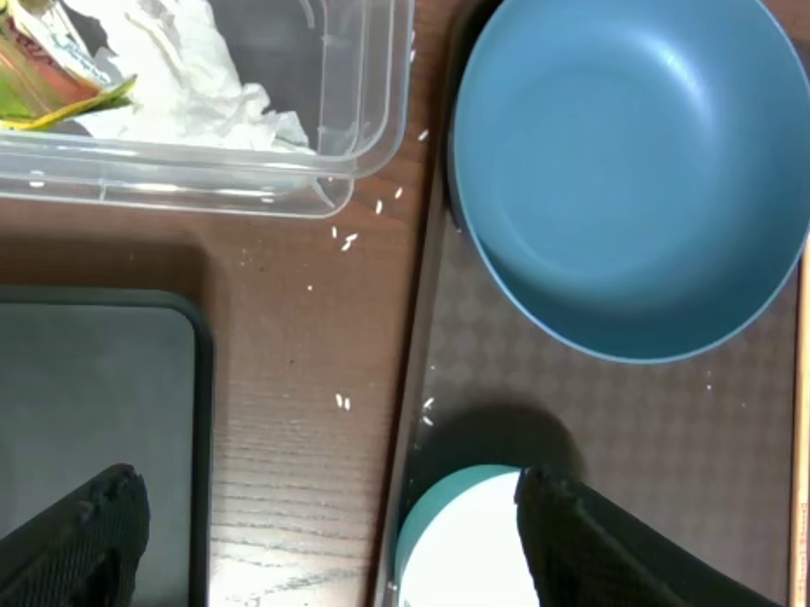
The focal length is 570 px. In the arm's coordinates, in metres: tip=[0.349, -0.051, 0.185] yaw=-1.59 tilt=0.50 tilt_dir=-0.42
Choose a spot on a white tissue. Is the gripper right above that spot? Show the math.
White tissue: at (195, 110)
Spot straight below the gripper: (245, 362)
Error right in the picture ≈ -0.025 m
Error up in the picture ≈ 0.107 m
Picture right, in the arm's axes = (cos(yaw), sin(yaw)) = (cos(-1.59), sin(-1.59)) = (-0.019, -1.000)
Picture up, in the arm's axes = (-sin(yaw), cos(yaw)) = (1.000, -0.019)
Move = error right × picture right + error up × picture up = -0.025 × (-0.019, -1.000) + 0.107 × (1.000, -0.019) = (0.107, 0.023) m
Target = tip + move = (0.349, -0.051) + (0.107, 0.023) = (0.456, -0.028) m
Distance to move = √(0.107² + 0.023²) = 0.109 m
Lined up (within 0.02 m)? 0.109 ≥ 0.02, so no
